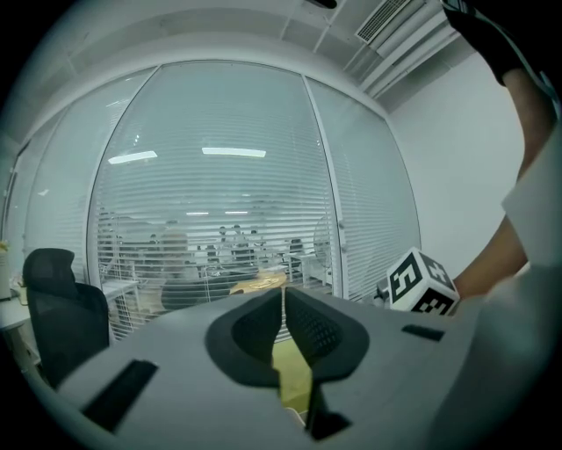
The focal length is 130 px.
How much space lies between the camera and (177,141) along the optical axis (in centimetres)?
37.9

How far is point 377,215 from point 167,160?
102.9 cm

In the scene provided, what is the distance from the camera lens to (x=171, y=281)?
1.104 ft

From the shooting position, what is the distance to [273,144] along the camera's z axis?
510mm

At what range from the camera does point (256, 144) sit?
48.6 centimetres

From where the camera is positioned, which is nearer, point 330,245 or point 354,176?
point 330,245

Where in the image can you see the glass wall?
[211,202]

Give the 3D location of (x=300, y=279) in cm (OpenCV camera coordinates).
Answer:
(7.3, 21.4, 48.3)

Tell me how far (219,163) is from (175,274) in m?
0.412

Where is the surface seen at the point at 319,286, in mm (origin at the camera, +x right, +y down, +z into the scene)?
(154, 258, 504)

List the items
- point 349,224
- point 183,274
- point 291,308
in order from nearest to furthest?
1. point 291,308
2. point 183,274
3. point 349,224

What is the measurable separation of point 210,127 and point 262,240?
1.643 feet

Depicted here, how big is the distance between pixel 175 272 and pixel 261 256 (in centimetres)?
29.3

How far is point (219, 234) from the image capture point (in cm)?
40.8

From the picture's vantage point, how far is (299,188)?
1.715ft

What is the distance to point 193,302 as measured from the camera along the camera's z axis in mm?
352

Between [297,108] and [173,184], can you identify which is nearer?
[173,184]

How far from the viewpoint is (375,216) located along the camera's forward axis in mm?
663
